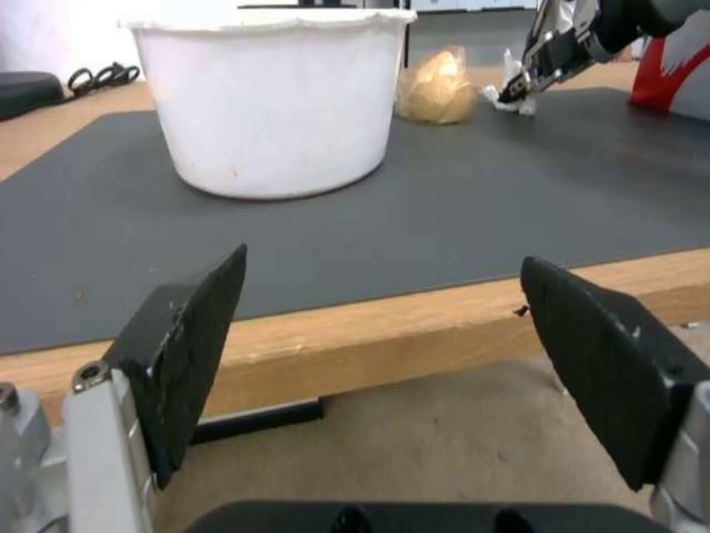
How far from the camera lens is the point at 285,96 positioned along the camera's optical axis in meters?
0.22

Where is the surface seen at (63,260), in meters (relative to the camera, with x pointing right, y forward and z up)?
(-0.166, 0.202, 0.003)

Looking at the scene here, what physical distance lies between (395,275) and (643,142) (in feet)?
1.12

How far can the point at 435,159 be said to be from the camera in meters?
0.33

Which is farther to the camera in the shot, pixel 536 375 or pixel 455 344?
pixel 536 375

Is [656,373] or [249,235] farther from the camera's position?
[249,235]

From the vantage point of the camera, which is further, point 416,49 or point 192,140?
point 416,49

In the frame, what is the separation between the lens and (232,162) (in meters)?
0.24

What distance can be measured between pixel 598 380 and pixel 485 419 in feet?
3.67

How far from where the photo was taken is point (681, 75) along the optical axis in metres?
0.44

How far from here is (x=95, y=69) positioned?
25.69 inches

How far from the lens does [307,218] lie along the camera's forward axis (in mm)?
240

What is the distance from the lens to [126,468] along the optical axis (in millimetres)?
63

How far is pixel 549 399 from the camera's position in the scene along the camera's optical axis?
115.6 centimetres

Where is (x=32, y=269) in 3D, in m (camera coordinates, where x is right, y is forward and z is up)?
(-0.177, 0.196, -0.001)

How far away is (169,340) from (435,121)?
0.38m

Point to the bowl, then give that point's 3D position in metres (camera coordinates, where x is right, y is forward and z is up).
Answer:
[271,96], at (-0.050, 0.217, 0.078)

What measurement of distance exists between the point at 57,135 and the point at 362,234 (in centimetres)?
38.2
